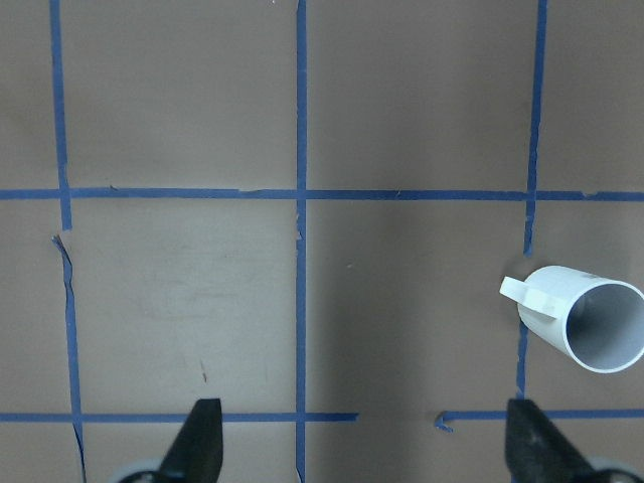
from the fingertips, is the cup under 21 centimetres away No
